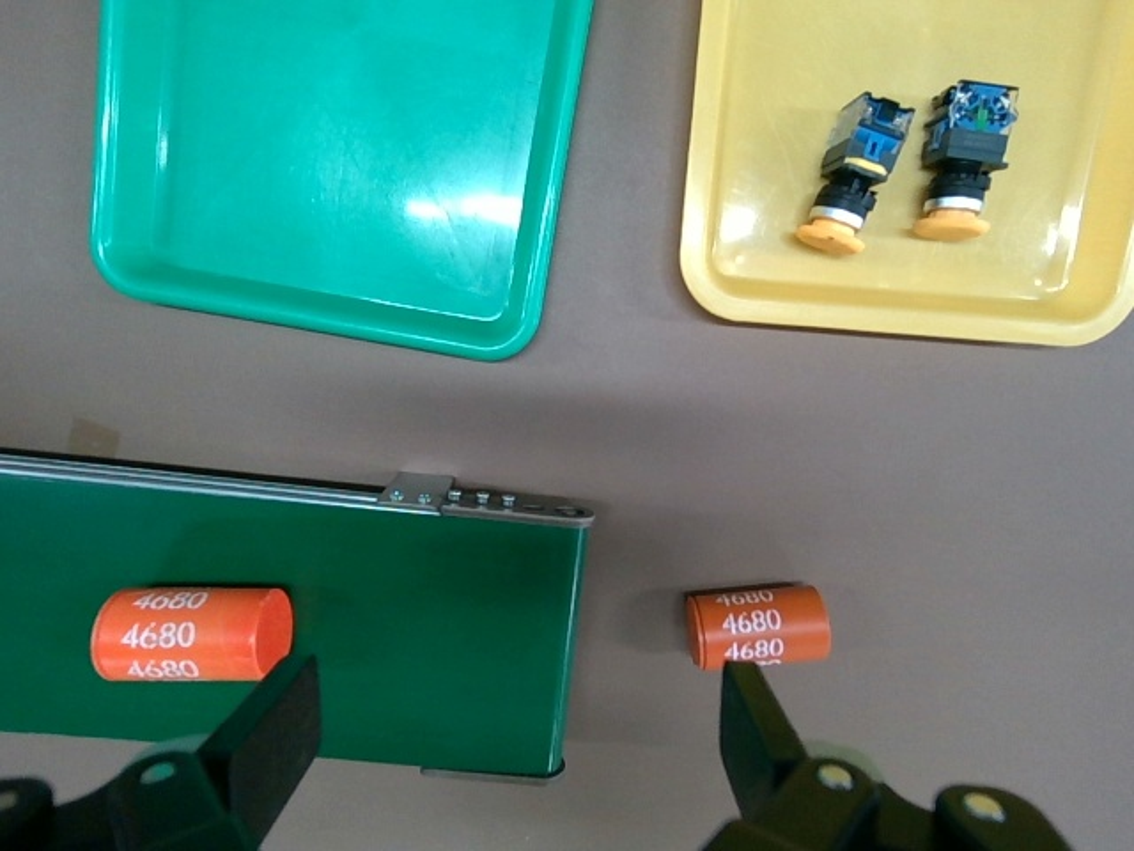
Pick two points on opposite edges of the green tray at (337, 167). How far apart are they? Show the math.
Actual size ≈ 25.2 cm
Edge pixels: (96, 153), (561, 181)
Apparent size = √((561 - 96)² + (181 - 153)²) = 466 px
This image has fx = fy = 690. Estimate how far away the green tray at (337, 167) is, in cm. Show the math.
Depth = focal length × actual size / apparent size = 690 × 25.2 / 466 = 37.3 cm
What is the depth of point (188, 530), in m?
0.359
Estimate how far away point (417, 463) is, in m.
0.426
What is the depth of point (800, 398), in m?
0.422
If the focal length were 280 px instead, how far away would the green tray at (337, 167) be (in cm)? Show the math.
Depth = focal length × actual size / apparent size = 280 × 25.2 / 466 = 15.1 cm
